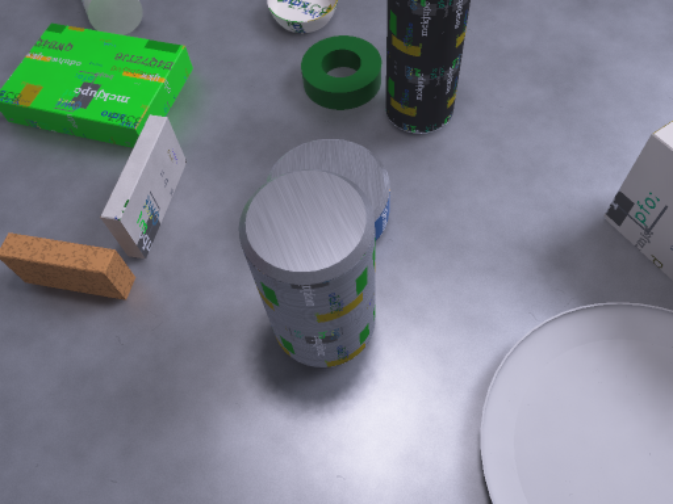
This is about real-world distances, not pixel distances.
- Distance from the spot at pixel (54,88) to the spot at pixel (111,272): 189 mm
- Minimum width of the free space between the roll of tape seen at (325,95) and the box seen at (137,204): 112 mm
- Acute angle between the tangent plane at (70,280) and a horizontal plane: 90°
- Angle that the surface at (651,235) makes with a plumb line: 0°
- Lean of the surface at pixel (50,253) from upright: 90°
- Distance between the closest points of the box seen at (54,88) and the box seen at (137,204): 23 mm
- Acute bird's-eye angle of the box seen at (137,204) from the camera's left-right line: 78°
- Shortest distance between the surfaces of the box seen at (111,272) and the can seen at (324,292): 103 mm
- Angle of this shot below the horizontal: 60°
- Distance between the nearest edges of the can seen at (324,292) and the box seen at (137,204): 103 mm
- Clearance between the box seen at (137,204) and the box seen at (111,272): 15 mm
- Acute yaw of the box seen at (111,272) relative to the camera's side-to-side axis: 12°
